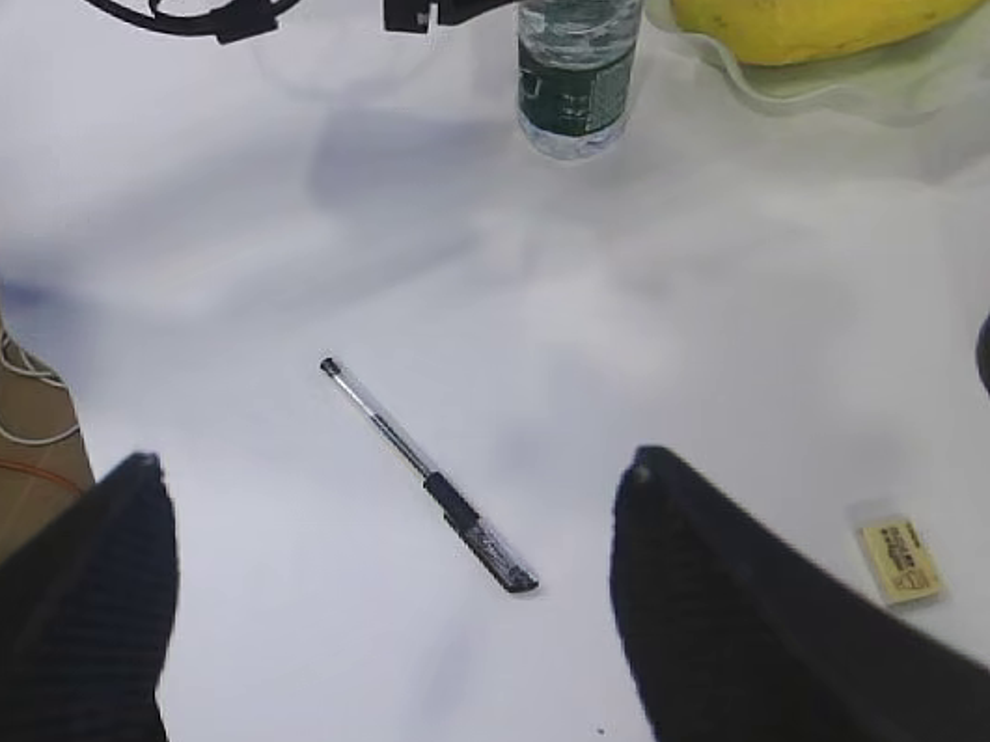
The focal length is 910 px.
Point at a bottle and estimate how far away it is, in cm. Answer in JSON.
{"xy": [577, 49], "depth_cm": 44.7}
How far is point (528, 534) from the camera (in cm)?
42.8
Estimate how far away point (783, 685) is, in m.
0.073
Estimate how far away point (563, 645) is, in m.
0.403
